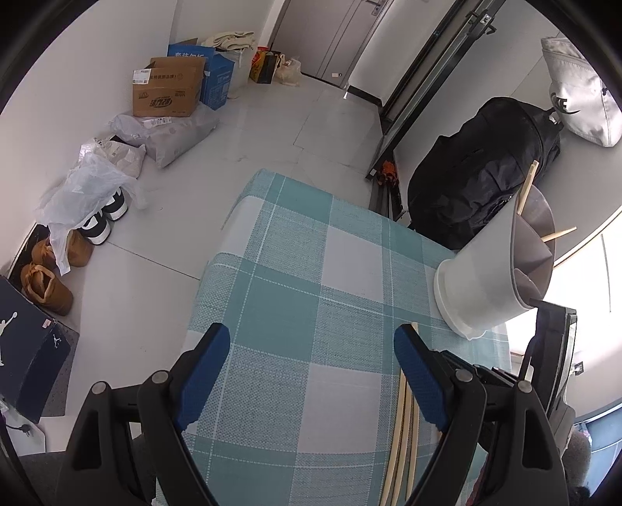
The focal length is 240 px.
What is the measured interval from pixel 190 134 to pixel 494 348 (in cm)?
106.9

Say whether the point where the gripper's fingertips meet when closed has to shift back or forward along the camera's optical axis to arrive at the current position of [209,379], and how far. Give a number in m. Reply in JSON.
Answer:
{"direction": "back", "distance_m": 0.049}

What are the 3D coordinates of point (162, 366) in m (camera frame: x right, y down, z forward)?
(-0.355, 0.240, 0.459)

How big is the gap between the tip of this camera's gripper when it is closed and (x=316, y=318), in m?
0.068

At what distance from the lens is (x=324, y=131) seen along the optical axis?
119.7cm

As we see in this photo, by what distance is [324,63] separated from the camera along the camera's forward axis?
164.2cm

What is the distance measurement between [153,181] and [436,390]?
0.906m

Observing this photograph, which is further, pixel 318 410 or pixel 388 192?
pixel 388 192

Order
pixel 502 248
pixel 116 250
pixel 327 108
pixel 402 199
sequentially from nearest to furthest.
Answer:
pixel 502 248 < pixel 116 250 < pixel 402 199 < pixel 327 108

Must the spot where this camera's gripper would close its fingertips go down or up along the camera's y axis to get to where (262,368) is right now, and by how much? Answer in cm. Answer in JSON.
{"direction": "down", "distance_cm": 4.0}

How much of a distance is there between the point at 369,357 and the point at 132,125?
1022mm

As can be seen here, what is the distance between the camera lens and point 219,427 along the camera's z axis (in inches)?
5.02

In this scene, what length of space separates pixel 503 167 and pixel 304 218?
0.408 metres

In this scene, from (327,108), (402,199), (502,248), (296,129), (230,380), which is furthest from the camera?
(327,108)

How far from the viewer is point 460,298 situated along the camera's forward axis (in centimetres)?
22.7

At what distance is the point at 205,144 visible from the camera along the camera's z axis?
83.3 cm

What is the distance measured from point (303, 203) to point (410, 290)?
0.155m

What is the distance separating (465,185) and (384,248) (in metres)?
0.306

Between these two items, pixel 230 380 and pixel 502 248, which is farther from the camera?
pixel 502 248

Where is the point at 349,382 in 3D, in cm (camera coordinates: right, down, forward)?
(3.2, 9.6, 18.0)

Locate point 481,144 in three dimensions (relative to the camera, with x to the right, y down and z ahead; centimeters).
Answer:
(37.1, -26.2, 37.0)

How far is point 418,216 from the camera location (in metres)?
0.558

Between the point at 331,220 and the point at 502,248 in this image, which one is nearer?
the point at 502,248

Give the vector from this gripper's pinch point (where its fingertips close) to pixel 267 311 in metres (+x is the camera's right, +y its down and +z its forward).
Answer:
(-0.033, 0.001, 0.054)

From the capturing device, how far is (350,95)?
1.779 meters

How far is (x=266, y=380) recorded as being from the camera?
0.158m

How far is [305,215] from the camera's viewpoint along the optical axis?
25.1 centimetres
